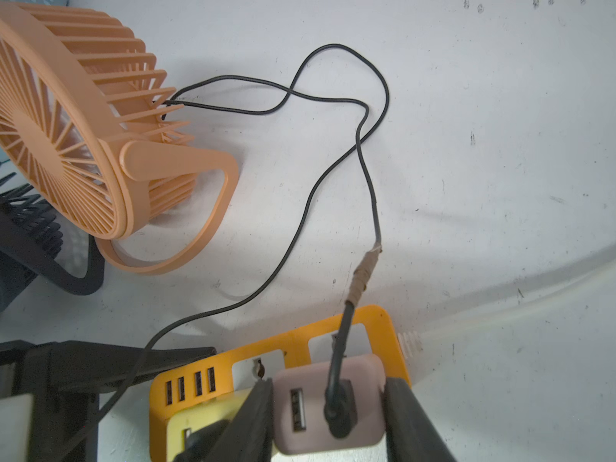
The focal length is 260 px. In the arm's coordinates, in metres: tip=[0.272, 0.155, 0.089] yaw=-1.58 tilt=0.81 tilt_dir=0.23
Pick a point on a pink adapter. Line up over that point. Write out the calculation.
Pink adapter: at (364, 400)
Where the gripper would land: (322, 389)
Offset right in the picture ≈ 0.016 m
Offset up in the picture ≈ -0.001 m
Picture right, in the arm's axes = (cos(yaw), sin(yaw)) = (cos(-1.58), sin(-1.58)) = (-0.009, -1.000)
Picture up, in the arm's axes = (-sin(yaw), cos(yaw)) = (1.000, -0.009)
Move = offset right × picture right + offset up × picture up = 0.016 × (-0.009, -1.000) + (-0.001) × (1.000, -0.009) = (-0.001, -0.016) m
Target = tip + move = (0.272, 0.155) + (-0.001, -0.016) = (0.271, 0.139) m
Distance to move = √((-0.001)² + (-0.016)²) = 0.016 m
Lined up already (within 0.02 m)? 0.016 < 0.02, so yes
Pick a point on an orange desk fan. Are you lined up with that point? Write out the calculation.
Orange desk fan: at (45, 120)
Where the gripper would land: (322, 389)
Offset right in the picture ≈ -0.145 m
Offset up in the picture ≈ 0.119 m
Picture right, in the arm's axes = (cos(yaw), sin(yaw)) = (cos(-1.58), sin(-1.58)) = (-0.009, -1.000)
Picture up, in the arm's axes = (-sin(yaw), cos(yaw)) = (1.000, -0.009)
Move = offset right × picture right + offset up × picture up = -0.145 × (-0.009, -1.000) + 0.119 × (1.000, -0.009) = (0.120, 0.144) m
Target = tip + move = (0.272, 0.155) + (0.120, 0.144) = (0.392, 0.299) m
Distance to move = √(0.120² + 0.144²) = 0.187 m
Lined up (within 0.02 m)? 0.187 ≥ 0.02, so no
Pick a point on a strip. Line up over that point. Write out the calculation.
Strip: at (297, 340)
Where the gripper would land: (322, 389)
Offset right in the picture ≈ -0.026 m
Offset up in the picture ≈ 0.013 m
Picture right, in the arm's axes = (cos(yaw), sin(yaw)) = (cos(-1.58), sin(-1.58)) = (-0.009, -1.000)
Picture up, in the arm's axes = (-sin(yaw), cos(yaw)) = (1.000, -0.009)
Move = offset right × picture right + offset up × picture up = -0.026 × (-0.009, -1.000) + 0.013 × (1.000, -0.009) = (0.013, 0.026) m
Target = tip + move = (0.272, 0.155) + (0.013, 0.026) = (0.285, 0.181) m
Distance to move = √(0.013² + 0.026²) = 0.029 m
Lined up already (within 0.02 m)? 0.029 ≥ 0.02, so no
